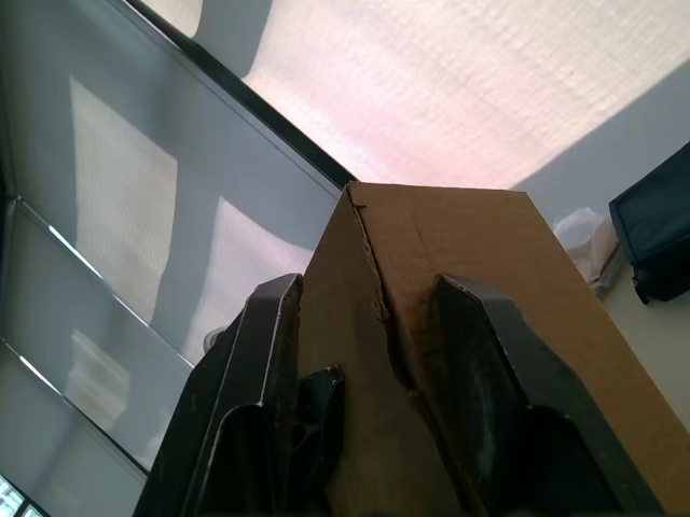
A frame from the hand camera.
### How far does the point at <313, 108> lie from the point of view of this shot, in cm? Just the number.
101

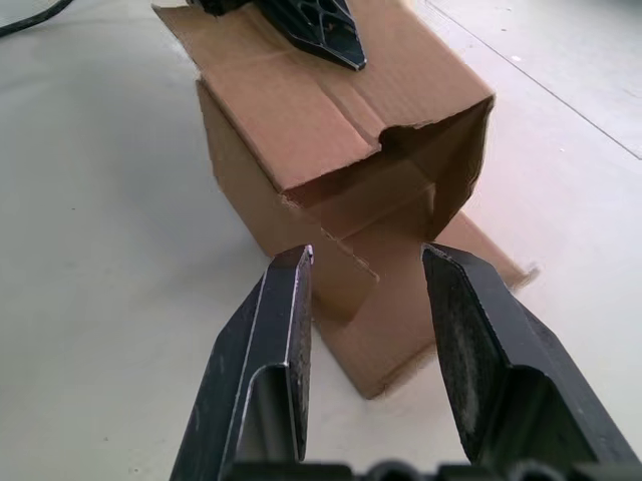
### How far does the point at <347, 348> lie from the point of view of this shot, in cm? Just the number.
16

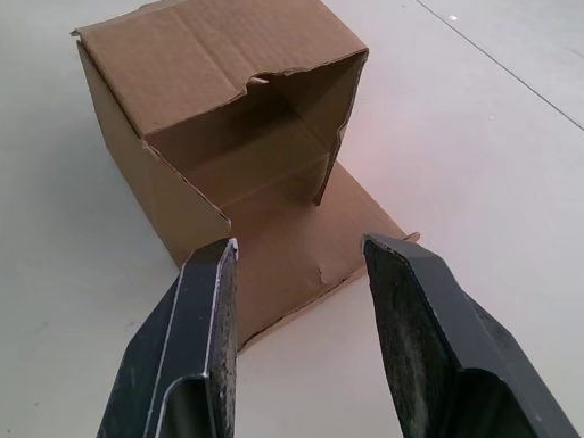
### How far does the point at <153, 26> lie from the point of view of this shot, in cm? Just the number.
18

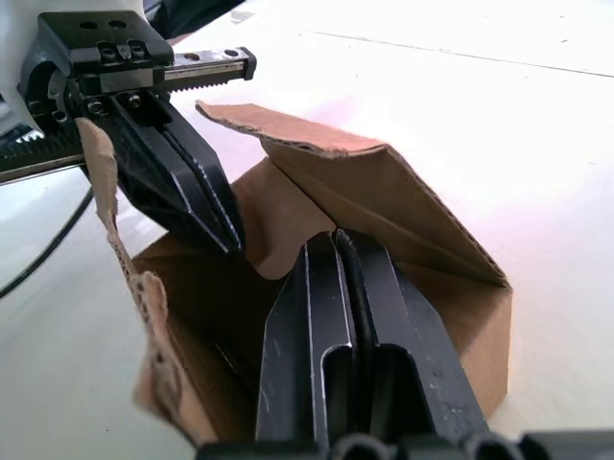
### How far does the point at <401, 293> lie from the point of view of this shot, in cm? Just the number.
7

